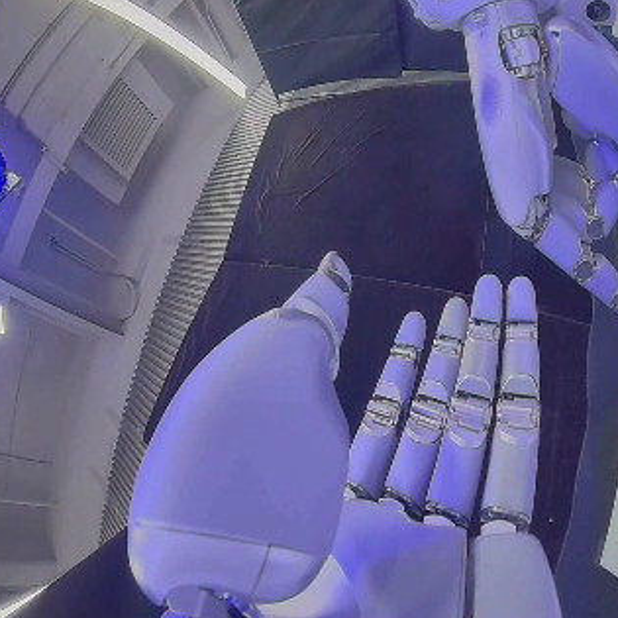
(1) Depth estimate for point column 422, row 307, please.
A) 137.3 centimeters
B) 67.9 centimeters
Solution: B
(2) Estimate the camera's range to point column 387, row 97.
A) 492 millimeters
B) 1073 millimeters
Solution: B
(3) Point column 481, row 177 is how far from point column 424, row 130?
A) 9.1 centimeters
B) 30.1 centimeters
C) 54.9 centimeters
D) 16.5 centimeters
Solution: B
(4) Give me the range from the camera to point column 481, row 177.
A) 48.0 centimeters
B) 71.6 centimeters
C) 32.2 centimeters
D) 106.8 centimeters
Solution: B
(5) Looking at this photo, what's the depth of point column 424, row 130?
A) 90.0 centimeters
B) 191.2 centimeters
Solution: A
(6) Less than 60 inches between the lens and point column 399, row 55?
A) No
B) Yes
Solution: B
